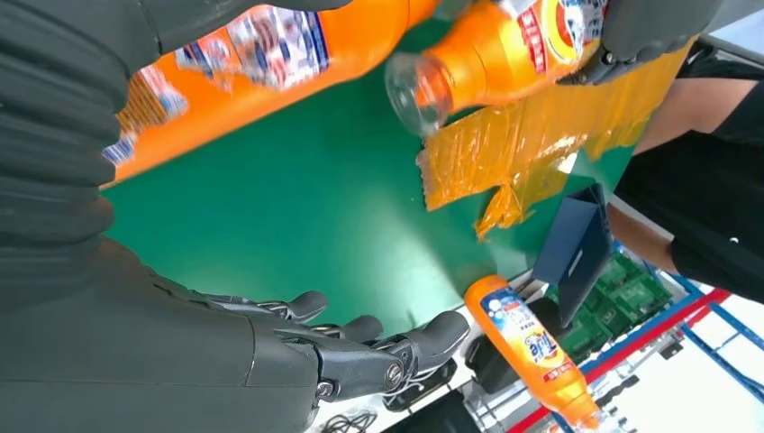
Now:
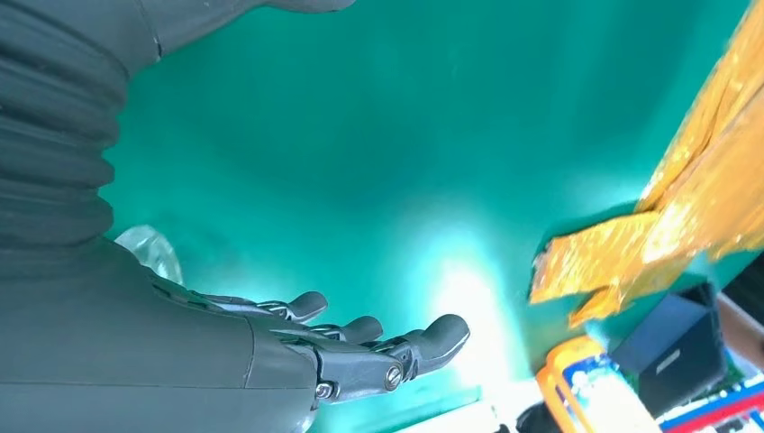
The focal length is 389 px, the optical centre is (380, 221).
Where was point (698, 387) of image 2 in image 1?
[595, 274]
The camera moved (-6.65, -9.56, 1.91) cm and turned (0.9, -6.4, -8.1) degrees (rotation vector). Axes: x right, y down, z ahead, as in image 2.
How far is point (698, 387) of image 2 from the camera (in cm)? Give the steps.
Same point in image 1: (595, 274)
Lens distortion: small
Without the rotation = (595, 274) rotated by (-0.9, 6.4, 8.1) degrees = (645, 319)
Disparity in y = 319 - 387 = -68 px
Pixels from centre = 319 - 221 = 98 px
Depth = (focal length * move down - pixels from centre * move ahead) / disparity = (389 * (-9.56) - 98 * 1.91) / (-68) = (-3718.84 - 187.18) / (-68) = -3906.02 / (-68) = 57.4 cm
